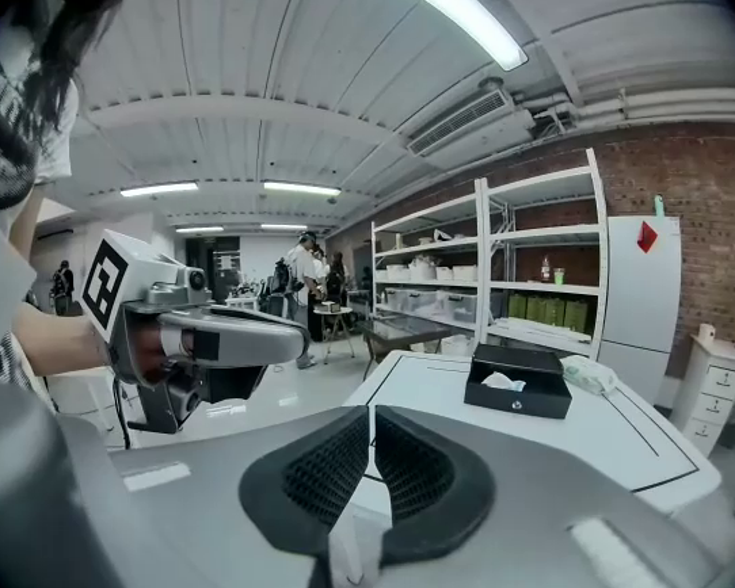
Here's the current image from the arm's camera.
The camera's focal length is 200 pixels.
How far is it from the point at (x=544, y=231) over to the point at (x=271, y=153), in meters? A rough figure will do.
3.43

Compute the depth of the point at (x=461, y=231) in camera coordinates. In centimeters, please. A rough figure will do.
270

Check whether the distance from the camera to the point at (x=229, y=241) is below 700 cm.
Yes.

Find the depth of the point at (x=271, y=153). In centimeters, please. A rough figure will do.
254

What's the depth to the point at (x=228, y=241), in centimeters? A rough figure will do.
506

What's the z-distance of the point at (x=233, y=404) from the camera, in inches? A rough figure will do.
61

